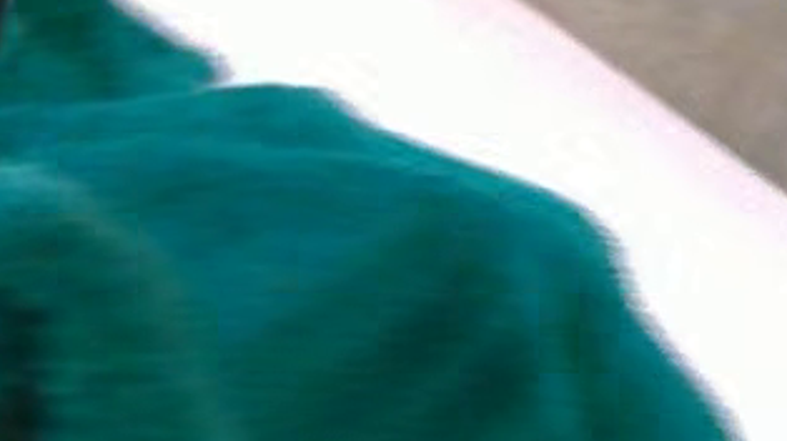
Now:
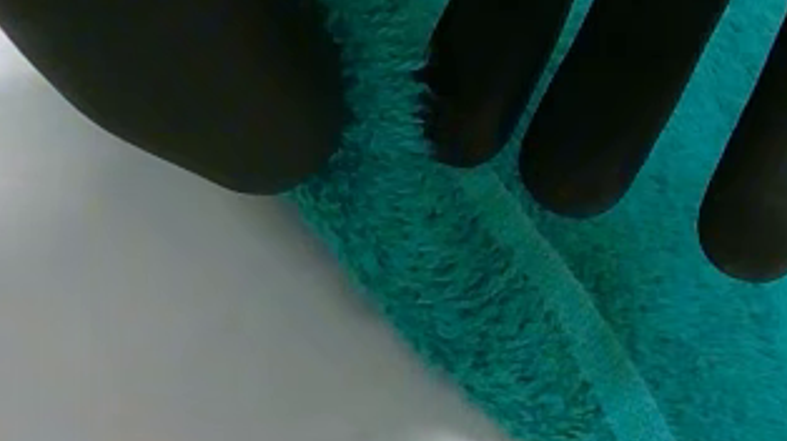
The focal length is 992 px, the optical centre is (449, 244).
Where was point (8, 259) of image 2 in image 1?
out of view
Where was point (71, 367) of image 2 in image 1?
out of view
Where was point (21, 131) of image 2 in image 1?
out of view
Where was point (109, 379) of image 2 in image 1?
out of view
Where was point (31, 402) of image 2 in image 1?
out of view
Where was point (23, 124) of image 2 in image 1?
out of view
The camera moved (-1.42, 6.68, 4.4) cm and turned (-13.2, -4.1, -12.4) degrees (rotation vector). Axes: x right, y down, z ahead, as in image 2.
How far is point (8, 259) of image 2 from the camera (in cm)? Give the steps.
Same point in image 1: out of view, so can't triangulate
Depth by eye ≈ 13.2 cm
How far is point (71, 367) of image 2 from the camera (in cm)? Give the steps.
Same point in image 1: out of view, so can't triangulate
Depth by eye ≈ 12.9 cm
